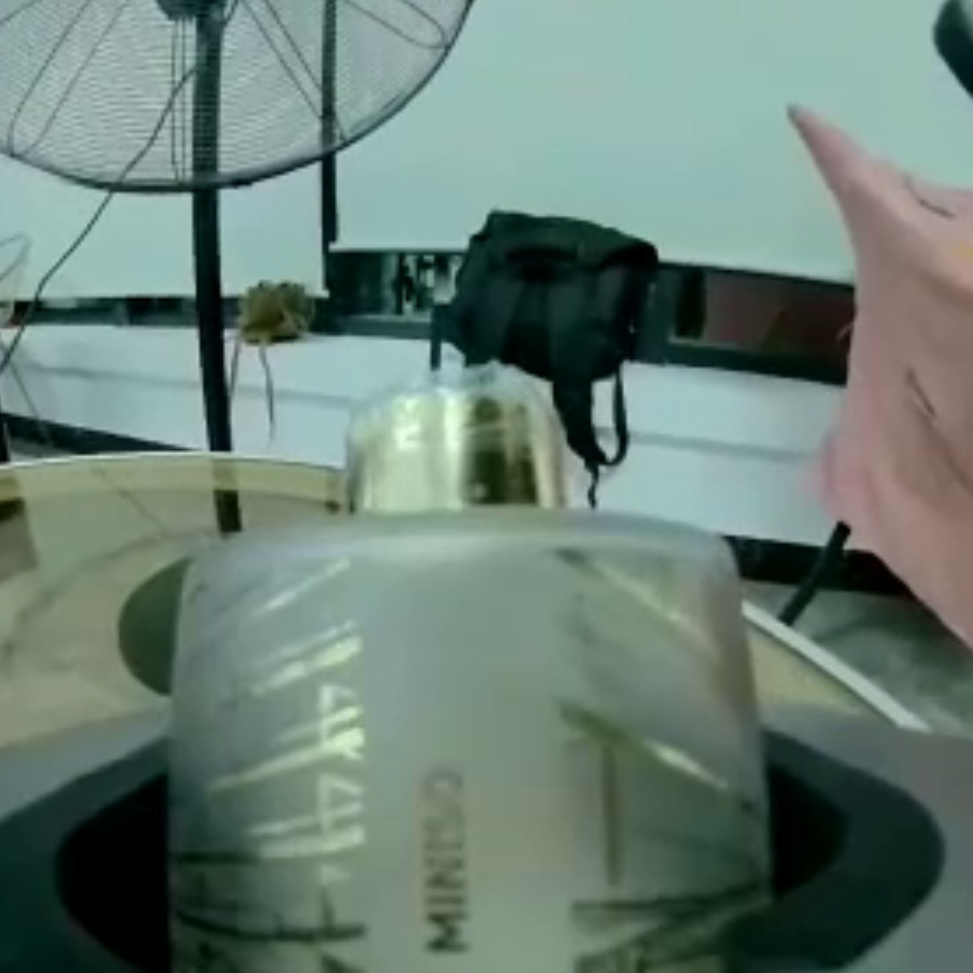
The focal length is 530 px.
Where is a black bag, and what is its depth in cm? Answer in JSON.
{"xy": [551, 295], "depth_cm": 98.4}
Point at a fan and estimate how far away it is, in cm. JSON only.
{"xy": [176, 22], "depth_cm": 53.1}
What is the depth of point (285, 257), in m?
1.399
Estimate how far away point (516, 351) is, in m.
1.023
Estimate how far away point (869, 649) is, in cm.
78.0
